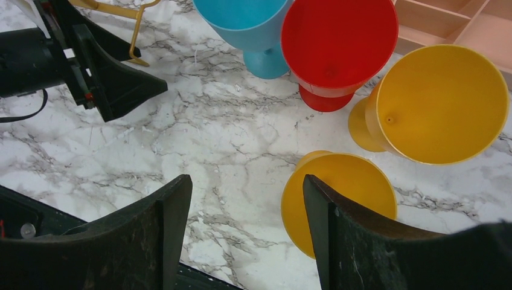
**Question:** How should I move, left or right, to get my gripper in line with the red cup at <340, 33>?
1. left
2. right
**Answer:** 2.

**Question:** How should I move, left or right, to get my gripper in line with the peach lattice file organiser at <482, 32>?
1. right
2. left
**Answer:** 1.

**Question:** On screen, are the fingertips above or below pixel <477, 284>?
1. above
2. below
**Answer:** 1.

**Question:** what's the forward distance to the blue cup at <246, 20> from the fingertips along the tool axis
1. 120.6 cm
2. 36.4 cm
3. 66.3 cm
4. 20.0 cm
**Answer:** 4.

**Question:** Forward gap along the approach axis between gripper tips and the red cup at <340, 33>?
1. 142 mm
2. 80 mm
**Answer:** 1.

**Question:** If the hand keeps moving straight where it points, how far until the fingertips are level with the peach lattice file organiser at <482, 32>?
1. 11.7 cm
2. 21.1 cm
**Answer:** 2.

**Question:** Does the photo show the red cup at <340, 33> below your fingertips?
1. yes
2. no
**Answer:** 2.

